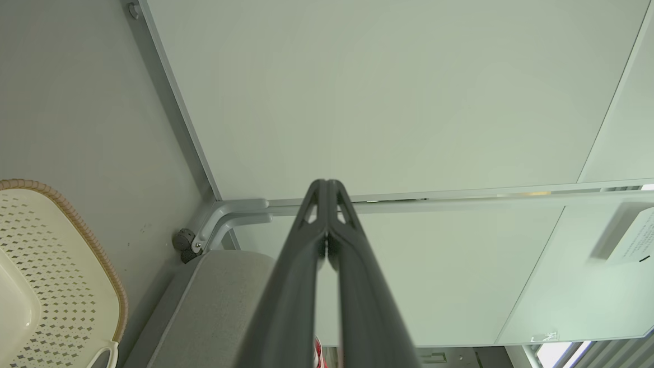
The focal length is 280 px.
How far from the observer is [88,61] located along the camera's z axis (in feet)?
1.71

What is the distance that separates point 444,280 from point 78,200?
1212 millimetres

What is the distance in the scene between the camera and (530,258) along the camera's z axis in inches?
41.41

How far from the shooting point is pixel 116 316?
41.6 centimetres

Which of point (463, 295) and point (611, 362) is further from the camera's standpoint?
point (611, 362)

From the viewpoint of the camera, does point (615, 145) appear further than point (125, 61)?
Yes

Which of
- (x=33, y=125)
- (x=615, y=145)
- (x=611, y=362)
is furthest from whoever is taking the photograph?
(x=611, y=362)

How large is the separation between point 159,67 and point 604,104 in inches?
47.33

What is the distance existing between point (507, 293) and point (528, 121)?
816mm

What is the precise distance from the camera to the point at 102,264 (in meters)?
0.40

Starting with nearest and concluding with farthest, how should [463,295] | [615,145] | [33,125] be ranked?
1. [33,125]
2. [615,145]
3. [463,295]

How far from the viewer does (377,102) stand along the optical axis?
0.71 m

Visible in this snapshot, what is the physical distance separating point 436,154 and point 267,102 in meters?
0.50

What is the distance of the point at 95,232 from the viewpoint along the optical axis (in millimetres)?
535

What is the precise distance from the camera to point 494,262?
1070mm

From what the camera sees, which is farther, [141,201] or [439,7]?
[141,201]

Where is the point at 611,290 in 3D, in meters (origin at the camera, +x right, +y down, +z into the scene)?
(1.255, 0.475, 1.187)

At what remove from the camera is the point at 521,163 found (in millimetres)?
810

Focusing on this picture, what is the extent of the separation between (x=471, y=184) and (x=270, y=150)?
2.063 feet

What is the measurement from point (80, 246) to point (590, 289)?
5.725 ft

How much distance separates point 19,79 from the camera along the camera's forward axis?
39.6cm

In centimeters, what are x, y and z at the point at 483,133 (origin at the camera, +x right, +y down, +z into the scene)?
(43.2, -14.0, 75.6)

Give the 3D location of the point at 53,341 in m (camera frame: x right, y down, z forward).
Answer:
(-0.420, 0.244, 0.389)
